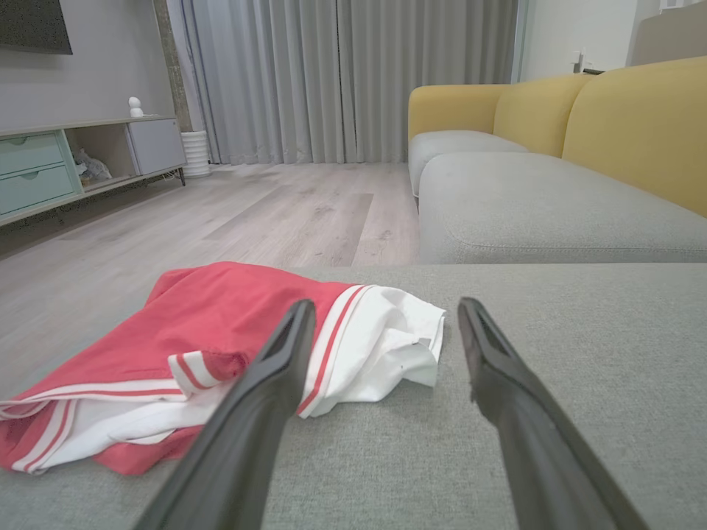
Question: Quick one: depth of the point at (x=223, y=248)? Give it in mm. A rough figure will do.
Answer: 1583

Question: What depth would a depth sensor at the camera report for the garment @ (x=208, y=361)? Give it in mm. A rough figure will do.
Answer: 188

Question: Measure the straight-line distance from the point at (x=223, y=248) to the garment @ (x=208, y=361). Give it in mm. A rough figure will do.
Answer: 1478

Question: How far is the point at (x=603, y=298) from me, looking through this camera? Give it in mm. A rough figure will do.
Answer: 315

